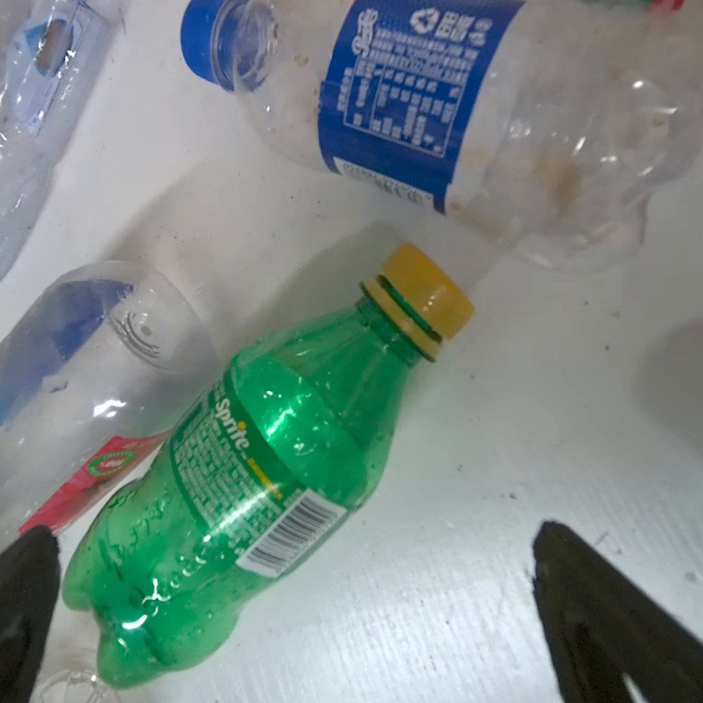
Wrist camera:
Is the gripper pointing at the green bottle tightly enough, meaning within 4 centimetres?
Yes.
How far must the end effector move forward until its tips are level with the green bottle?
4.0 centimetres.
